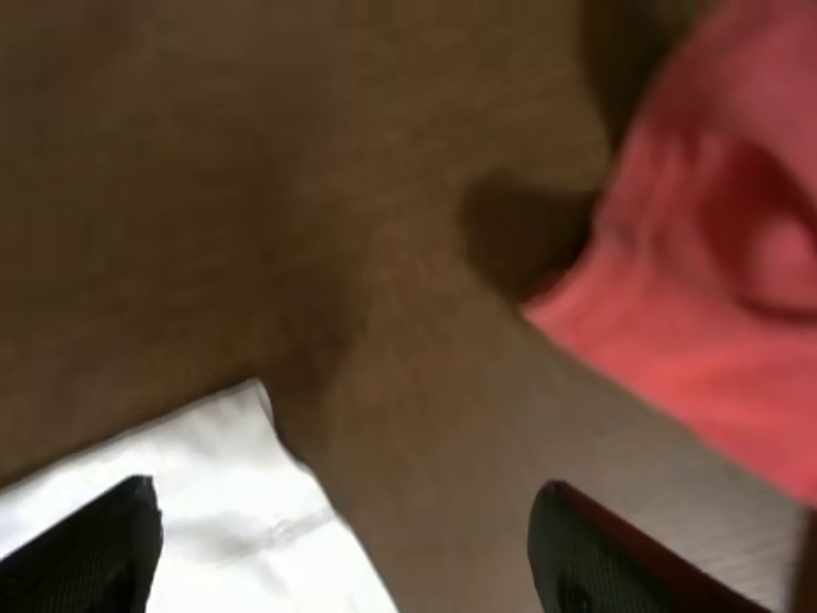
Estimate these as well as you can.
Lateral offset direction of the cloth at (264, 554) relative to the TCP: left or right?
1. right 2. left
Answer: 2. left
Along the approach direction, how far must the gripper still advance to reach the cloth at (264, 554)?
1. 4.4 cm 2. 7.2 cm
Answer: 1. 4.4 cm
